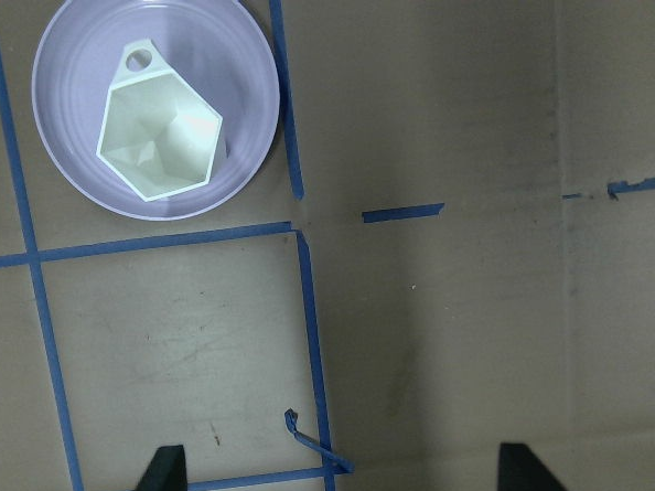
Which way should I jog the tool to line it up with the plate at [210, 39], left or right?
Left.

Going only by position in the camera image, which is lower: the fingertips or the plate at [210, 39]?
The fingertips.

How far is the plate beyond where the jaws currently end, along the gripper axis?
274 mm.

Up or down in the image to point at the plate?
Up.

